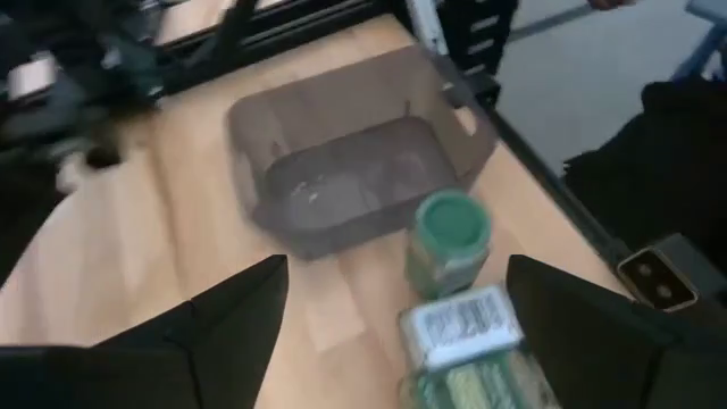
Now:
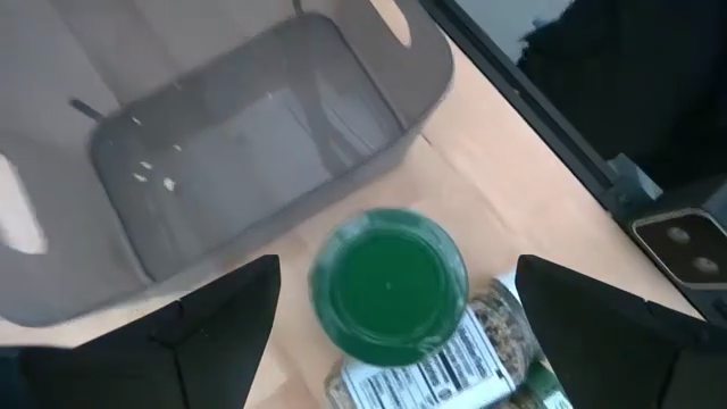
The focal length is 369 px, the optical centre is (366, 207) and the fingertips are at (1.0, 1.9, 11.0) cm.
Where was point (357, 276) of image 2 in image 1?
[436, 216]
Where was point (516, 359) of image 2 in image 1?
[516, 323]
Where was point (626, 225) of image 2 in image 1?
[615, 268]
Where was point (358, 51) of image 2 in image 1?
[440, 139]
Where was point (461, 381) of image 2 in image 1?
[486, 322]
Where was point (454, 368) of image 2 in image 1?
[482, 316]
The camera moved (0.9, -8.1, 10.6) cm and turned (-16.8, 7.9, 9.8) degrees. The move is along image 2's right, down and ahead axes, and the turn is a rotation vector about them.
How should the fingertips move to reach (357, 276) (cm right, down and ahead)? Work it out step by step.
In image 1: (436, 216)
Lens distortion: small
Without the rotation = (436, 216) rotated by (16.8, -7.9, -9.8) degrees = (377, 98)
Parallax in y = 98 - 276 = -178 px
Pixels from centre = 98 - 207 = -109 px
Depth = (focal length * move down - pixels from centre * move ahead) / parallax = (369 * (-8.1) - (-109) * 10.6) / (-178) = (-2988.9 - (-1155.4)) / (-178) = -1833.5 / (-178) = 10.3 cm
Right of the camera = (x - centre x) * depth / focal length = (357 - 366) * 10.3 / 369 = -0.3 cm
Down from the camera = (y - centre y) * depth / focal length = (276 - 207) * 10.3 / 369 = 1.9 cm
Offset = (right, down, depth) - fingertips = (-0.3, 1.9, 10.3) - (1.0, 1.9, 11.0) = (-1.3, 0.0, -0.7) cm
Between the fingers? yes
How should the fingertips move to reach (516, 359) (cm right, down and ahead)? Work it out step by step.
In image 1: (516, 323)
Lens distortion: small
Without the rotation = (516, 323) rotated by (16.8, -7.9, -9.8) degrees = (462, 188)
Parallax in y = 188 - 359 = -171 px
Pixels from centre = 188 - 207 = -19 px
Depth = (focal length * move down - pixels from centre * move ahead) / parallax = (369 * (-8.1) - (-19) * 10.6) / (-171) = (-2988.9 - (-201.4)) / (-171) = -2787.5 / (-171) = 16.3 cm
Right of the camera = (x - centre x) * depth / focal length = (516 - 366) * 16.3 / 369 = 6.6 cm
Down from the camera = (y - centre y) * depth / focal length = (359 - 207) * 16.3 / 369 = 6.7 cm
Offset = (right, down, depth) - fingertips = (6.6, 6.7, 16.3) - (1.0, 1.9, 11.0) = (5.6, 4.8, 5.3) cm
Between the fingers? no
